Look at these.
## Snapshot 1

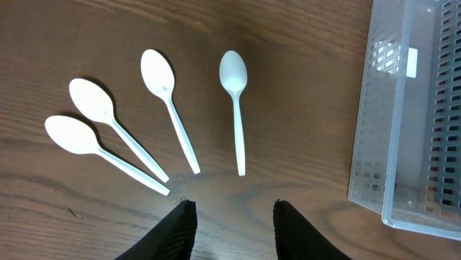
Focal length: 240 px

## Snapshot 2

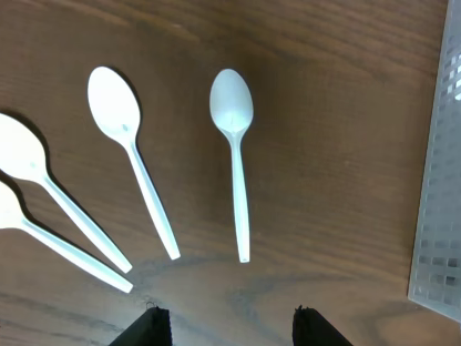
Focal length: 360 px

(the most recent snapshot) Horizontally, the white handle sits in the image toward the left.
